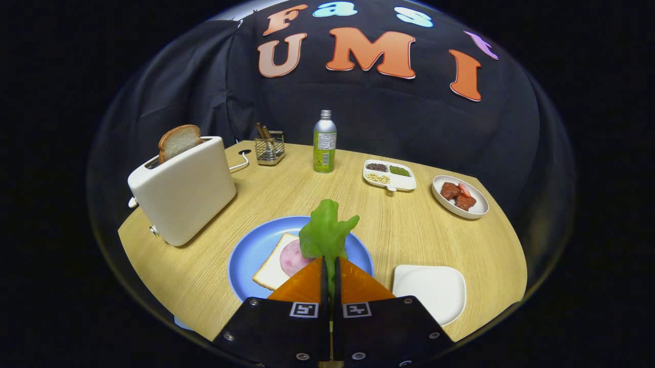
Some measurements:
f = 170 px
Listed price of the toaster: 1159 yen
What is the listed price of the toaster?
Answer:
1159 yen
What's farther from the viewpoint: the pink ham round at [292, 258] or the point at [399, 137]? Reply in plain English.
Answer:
The point at [399, 137], I'd say.
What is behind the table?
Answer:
A dark cloth with large colourful letters on it hangs behind the table.
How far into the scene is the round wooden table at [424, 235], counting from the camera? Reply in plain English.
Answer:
Estimated at 11.4 in.
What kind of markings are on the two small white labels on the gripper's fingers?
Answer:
Black, blocky square markings
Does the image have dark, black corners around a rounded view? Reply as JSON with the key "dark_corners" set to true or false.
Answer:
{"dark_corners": true}
